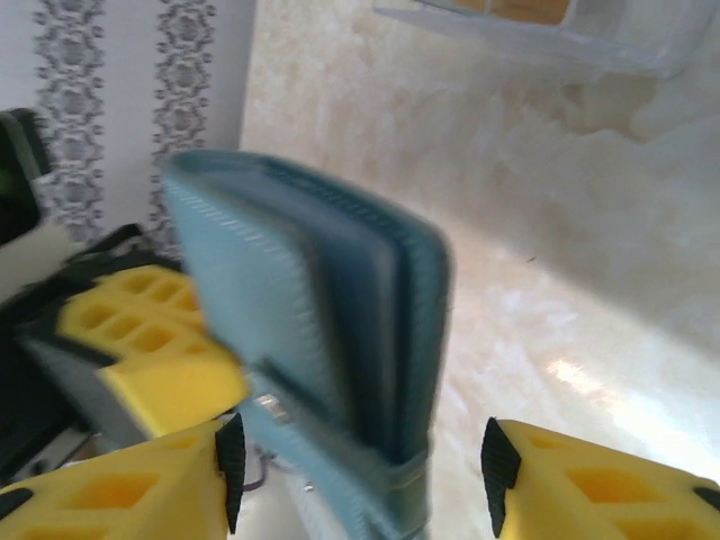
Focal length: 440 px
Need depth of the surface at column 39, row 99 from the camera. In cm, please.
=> around 54.4 cm
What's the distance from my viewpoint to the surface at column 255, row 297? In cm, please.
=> around 10.1 cm
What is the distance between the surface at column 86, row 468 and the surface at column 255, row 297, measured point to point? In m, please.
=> around 0.045 m
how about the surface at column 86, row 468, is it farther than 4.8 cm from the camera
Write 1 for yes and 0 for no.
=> 1
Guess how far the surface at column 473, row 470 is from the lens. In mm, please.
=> around 243 mm
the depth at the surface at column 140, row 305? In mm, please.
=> around 145 mm
